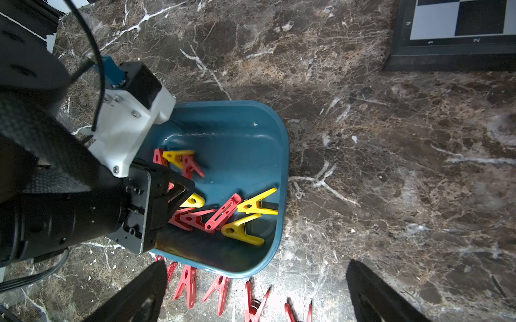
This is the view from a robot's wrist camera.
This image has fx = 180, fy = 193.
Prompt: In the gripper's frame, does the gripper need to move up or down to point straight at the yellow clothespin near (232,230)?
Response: down

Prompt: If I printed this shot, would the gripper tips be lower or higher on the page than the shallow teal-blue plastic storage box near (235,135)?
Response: lower

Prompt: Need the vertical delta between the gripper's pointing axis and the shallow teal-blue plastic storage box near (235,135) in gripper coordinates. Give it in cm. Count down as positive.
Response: -0.7

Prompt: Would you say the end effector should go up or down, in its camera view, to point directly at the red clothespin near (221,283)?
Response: down

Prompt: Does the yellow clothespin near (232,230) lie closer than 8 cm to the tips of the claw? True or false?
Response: false

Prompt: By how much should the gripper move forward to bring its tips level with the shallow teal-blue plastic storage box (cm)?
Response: 18.7

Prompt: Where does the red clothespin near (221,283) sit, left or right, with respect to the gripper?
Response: left

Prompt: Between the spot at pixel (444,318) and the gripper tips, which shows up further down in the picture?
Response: the spot at pixel (444,318)

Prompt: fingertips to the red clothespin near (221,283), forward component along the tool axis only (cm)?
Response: 8.1

